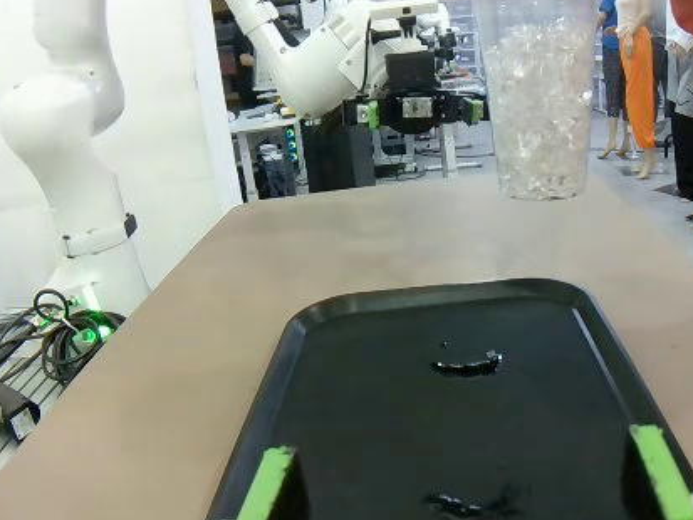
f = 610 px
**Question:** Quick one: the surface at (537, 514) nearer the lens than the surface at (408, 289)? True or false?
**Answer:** True

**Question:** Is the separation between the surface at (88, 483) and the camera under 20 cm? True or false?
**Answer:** False

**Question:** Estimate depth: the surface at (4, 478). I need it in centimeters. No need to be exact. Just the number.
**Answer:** 37

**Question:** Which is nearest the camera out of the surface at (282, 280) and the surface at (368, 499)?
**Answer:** surface at (368, 499)

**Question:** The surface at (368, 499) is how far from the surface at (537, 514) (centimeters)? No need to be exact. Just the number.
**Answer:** 9

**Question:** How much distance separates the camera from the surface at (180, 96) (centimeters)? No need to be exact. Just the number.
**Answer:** 186

